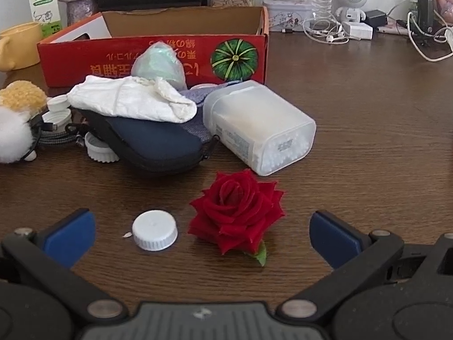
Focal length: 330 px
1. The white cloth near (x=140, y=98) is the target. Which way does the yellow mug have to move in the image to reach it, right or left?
right
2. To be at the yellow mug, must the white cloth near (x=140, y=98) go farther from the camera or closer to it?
farther
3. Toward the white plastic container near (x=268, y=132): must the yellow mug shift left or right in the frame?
right
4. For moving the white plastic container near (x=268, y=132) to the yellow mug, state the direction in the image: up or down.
up
